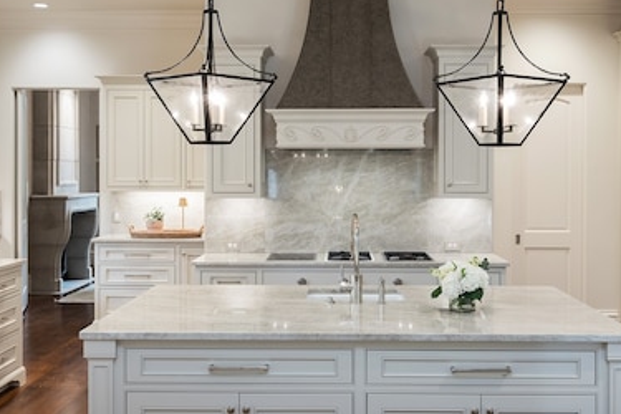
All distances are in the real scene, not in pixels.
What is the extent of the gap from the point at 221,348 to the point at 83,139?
314 inches

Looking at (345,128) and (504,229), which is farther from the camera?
(504,229)

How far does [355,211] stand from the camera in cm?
520

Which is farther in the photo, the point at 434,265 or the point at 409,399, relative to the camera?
the point at 434,265

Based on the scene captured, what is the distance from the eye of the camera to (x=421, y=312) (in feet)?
9.48

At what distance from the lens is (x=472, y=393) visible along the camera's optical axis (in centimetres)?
255

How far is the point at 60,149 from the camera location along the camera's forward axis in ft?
28.8

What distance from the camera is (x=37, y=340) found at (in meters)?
6.22

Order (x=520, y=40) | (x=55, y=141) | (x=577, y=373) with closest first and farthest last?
(x=577, y=373)
(x=520, y=40)
(x=55, y=141)

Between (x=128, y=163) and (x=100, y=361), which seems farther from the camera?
(x=128, y=163)

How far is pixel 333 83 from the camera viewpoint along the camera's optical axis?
4739 millimetres

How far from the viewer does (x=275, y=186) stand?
5282 mm

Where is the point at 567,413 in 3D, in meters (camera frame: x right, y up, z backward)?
(0.96, -0.77, -2.53)

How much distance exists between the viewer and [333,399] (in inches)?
102

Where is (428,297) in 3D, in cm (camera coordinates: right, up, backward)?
(57, -44, -329)

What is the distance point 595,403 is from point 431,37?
3.22 m

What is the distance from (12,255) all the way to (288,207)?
3161mm

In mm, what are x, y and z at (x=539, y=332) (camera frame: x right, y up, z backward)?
(851, -464, -2506)

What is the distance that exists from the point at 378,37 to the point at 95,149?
632cm

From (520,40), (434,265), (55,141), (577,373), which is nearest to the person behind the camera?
(577,373)

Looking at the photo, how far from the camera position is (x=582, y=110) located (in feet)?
19.2

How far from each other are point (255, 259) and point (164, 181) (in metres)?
1.85

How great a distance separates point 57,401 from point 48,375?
66 cm
